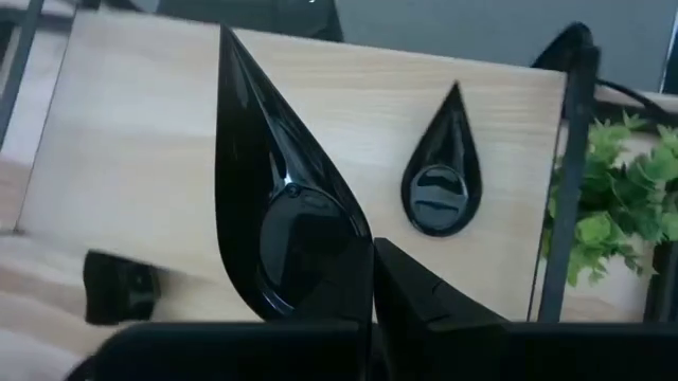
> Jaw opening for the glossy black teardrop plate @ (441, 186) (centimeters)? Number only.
4.4
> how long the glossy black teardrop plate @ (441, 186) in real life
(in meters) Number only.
0.087
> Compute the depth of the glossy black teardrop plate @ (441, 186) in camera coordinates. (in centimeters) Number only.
22.2
